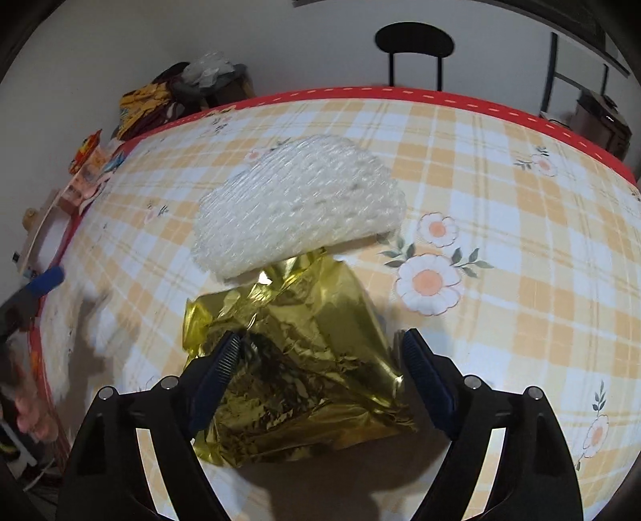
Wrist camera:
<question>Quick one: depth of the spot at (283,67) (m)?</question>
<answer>0.841 m</answer>
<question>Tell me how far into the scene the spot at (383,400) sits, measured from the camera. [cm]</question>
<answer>9.7 cm</answer>
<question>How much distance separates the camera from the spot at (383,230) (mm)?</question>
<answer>136 mm</answer>
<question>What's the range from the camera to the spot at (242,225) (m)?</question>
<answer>0.131 m</answer>
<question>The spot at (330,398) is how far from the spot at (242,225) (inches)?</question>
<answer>3.9 in</answer>
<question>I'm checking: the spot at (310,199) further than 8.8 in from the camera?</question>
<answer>no</answer>
